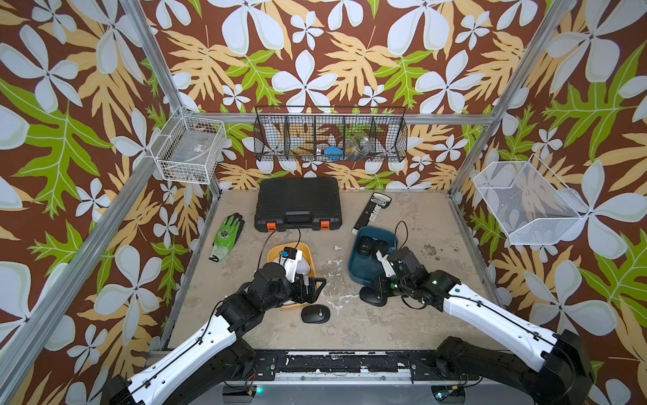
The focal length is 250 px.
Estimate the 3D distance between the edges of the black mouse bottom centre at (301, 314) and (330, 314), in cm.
9.8
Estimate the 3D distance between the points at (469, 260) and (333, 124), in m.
0.767
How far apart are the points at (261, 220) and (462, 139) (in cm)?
90.9
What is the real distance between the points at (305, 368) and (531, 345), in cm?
58.7
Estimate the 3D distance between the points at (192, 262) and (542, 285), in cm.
124.3
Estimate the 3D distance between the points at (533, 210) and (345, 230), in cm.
64.7
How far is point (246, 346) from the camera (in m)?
0.682
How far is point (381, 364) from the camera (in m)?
0.765
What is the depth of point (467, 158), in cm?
110.7
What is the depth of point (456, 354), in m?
0.631
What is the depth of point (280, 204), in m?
1.061
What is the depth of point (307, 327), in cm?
83.4
